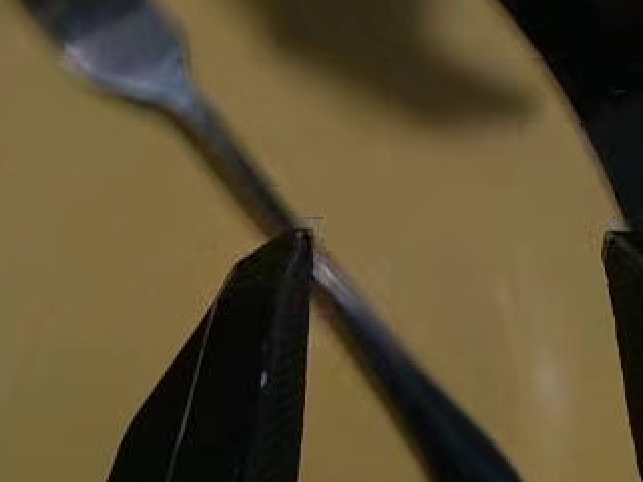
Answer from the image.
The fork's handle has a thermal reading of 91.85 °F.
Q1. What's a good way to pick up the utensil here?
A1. Grip it by the middle of its handle.

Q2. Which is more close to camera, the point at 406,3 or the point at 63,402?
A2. point at 63,402

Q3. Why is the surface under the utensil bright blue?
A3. It isn't blue; it's a yellowish tan.

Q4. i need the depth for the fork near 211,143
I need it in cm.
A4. 16

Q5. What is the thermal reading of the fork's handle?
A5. The fork's handle reads 91.85 °F.

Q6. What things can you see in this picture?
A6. There is a metal fork on a yellowish surface, two dark gripper fingers, a blurry shadow and a dark area at the upper right.

